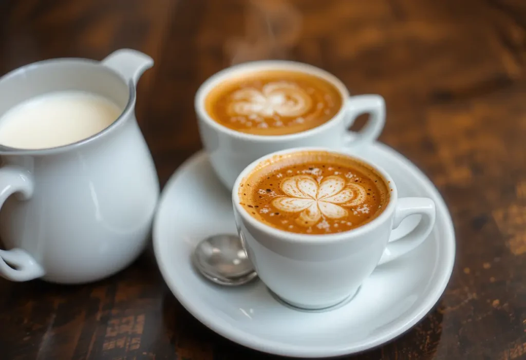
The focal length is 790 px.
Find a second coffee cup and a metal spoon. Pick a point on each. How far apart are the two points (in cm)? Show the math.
Second coffee cup: at (278, 114), depth ≈ 44.8 cm
Metal spoon: at (223, 261), depth ≈ 39.1 cm
Gap in the image plane ≈ 8.2 cm
Depth gap = 44.8 - 39.1 = 5.7 cm
Straight-line distance = √(gap in the image plane² + depth gap²) = √(8.2² + 5.7²) = 10.0 cm
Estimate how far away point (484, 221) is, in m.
0.421
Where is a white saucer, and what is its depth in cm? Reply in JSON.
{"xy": [277, 320], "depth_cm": 36.3}
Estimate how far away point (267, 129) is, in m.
0.433
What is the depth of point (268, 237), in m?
0.338
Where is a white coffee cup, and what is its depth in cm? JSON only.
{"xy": [331, 251], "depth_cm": 33.3}
